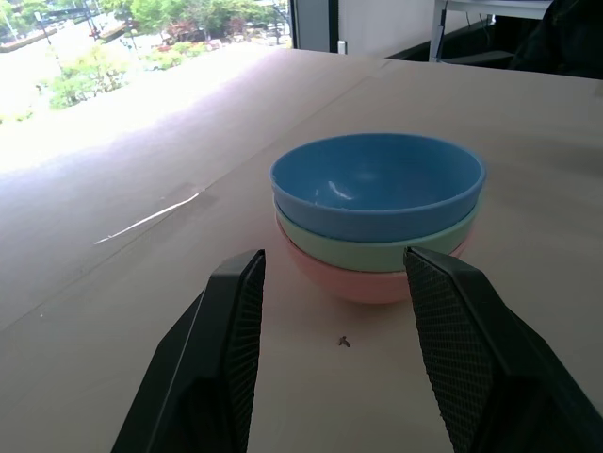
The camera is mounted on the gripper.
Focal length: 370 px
d_depth(the surface at (295, 61), the surface at (196, 99)) = 12 centimetres.
3D dist the surface at (220, 235) to the surface at (39, 182) = 26 centimetres.
camera range to the surface at (73, 354) = 23 centimetres.
